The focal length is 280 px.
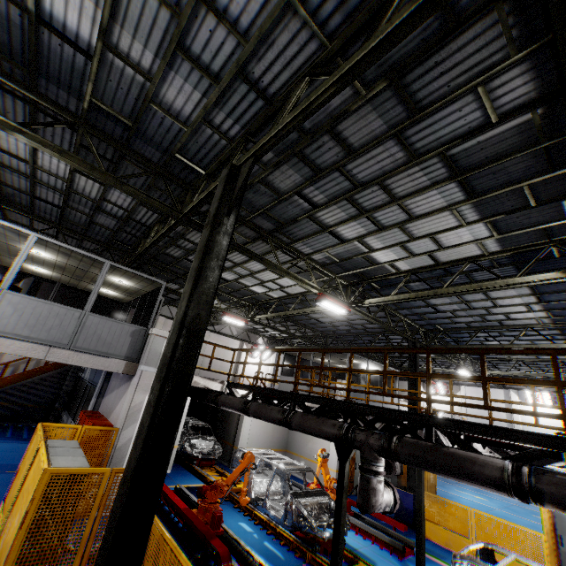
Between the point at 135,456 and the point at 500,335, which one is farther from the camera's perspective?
the point at 500,335

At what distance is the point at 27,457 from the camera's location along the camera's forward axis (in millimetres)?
6934

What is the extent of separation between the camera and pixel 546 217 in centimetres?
698

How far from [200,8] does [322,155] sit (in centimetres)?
328

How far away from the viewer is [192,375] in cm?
429

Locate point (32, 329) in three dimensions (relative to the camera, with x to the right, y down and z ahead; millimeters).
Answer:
(-7101, 1315, 8016)

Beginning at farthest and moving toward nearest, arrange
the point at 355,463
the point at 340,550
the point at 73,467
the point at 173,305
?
the point at 173,305 > the point at 355,463 > the point at 340,550 > the point at 73,467

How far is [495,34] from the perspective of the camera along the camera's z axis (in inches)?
156

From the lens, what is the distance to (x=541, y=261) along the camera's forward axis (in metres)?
8.68

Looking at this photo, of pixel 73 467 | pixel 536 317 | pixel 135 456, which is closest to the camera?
pixel 135 456

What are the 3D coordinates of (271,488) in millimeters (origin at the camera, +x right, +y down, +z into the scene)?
(-424, 7896, 10867)

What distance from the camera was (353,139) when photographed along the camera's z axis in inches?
233

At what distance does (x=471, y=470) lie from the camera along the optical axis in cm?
447

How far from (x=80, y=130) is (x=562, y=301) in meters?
16.5

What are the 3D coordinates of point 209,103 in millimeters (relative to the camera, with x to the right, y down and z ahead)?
(-1472, -3587, 5641)

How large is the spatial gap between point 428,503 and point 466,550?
21.9 feet

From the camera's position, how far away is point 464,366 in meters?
19.9

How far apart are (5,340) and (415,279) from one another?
13.3m

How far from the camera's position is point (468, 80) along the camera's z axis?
456 cm

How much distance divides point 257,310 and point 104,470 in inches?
580

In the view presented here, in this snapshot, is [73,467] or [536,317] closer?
[73,467]

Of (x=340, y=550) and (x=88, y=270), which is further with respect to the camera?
(x=88, y=270)

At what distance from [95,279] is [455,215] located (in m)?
13.2
